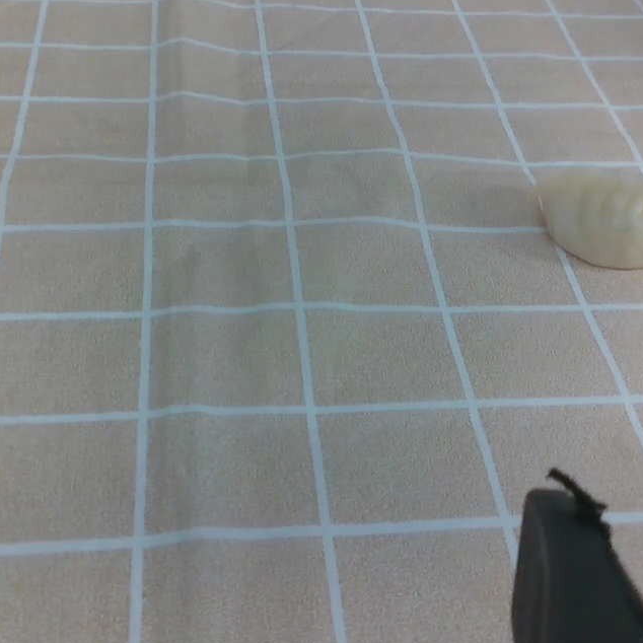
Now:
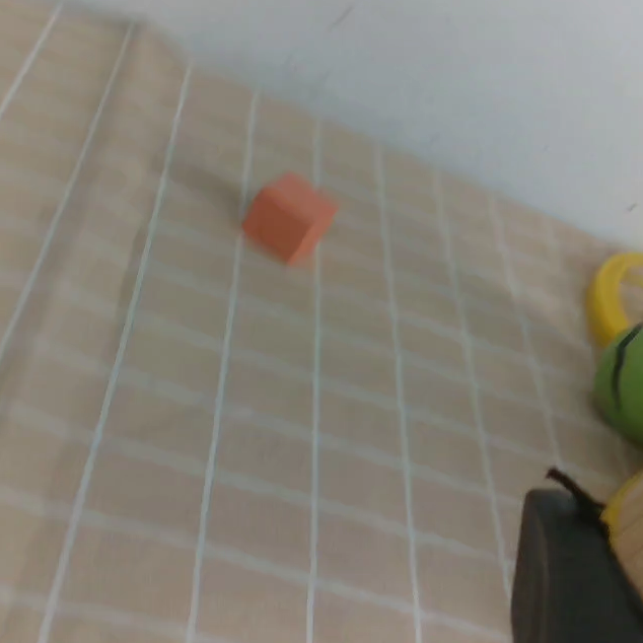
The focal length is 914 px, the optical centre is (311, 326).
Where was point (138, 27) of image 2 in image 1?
out of view
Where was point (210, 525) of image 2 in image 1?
[389, 75]
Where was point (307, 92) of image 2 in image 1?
out of view
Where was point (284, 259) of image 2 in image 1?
out of view
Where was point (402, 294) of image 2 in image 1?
out of view
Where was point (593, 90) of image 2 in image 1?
out of view
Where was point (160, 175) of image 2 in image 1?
out of view
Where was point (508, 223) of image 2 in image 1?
out of view
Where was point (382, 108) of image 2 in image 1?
out of view
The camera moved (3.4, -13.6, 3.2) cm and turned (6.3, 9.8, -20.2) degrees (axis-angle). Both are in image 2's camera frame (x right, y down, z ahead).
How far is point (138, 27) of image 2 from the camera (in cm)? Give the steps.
In image 1: out of view, so can't triangulate
Estimated depth ≈ 62.0 cm
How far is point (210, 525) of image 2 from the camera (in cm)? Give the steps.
In image 1: (389, 75)
Lens distortion: small
Corrected for the turn = (389, 75) rotated by (-6.3, -9.8, 20.2) degrees = (298, 194)
Disparity in y = 194 − 525 = -331 px
Pixels from centre = 194 − 326 = -132 px
Depth = (focal length × move down − pixels from centre × move ahead) ÷ disparity = (914 × (-13.6) − (-132) × 3.2) ÷ (-331) = (-12430.4 − (-422.4)) ÷ (-331) = -12008 ÷ (-331) = 36.3 cm
